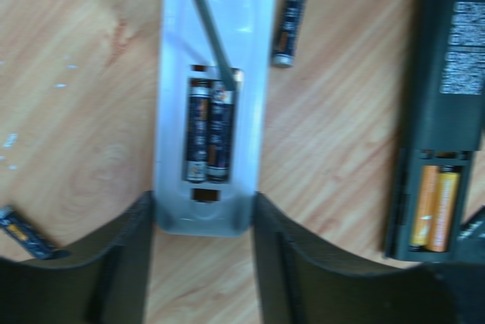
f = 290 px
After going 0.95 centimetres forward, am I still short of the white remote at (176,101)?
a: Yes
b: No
a
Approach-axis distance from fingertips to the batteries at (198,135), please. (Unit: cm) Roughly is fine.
1 centimetre
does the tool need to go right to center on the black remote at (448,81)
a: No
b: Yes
b
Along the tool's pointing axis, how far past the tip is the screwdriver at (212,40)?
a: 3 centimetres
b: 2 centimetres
a
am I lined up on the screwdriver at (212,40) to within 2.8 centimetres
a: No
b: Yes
a
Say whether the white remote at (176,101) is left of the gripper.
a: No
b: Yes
b
